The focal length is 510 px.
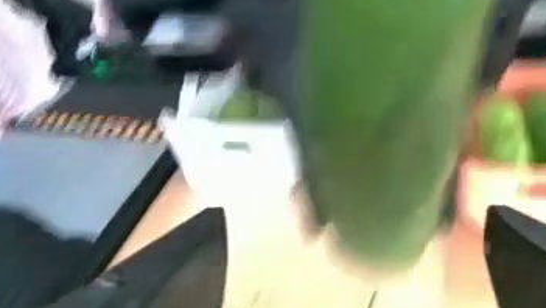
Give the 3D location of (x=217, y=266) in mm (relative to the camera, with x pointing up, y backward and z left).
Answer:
(-21, -93, 10)

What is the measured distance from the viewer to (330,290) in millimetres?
391

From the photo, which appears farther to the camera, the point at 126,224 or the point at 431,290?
the point at 126,224

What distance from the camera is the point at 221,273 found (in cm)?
9.6

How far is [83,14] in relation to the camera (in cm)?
68.1

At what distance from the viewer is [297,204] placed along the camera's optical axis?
47.3 cm

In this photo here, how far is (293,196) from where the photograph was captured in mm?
481

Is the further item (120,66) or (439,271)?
(120,66)

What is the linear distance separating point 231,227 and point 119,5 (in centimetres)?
31.1

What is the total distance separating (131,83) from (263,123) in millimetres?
341

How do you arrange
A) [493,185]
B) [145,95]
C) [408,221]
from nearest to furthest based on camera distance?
[408,221], [493,185], [145,95]

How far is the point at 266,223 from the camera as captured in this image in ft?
1.511

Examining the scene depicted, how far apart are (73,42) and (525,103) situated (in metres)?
0.570

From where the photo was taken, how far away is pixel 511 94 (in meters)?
0.486

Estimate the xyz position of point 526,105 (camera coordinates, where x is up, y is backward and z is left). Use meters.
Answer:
(0.047, -0.468, -0.245)

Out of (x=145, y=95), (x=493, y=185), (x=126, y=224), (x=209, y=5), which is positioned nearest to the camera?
(x=209, y=5)

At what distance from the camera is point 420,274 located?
15.32 inches

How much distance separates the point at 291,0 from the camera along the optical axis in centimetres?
16.6

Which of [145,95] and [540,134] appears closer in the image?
[540,134]

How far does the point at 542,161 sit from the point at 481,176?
0.299 ft

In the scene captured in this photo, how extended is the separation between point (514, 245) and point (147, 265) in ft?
0.213

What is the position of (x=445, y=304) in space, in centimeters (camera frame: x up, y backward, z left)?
(-11.1, -36.4, -12.8)

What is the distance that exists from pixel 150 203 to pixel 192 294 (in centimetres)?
44.4
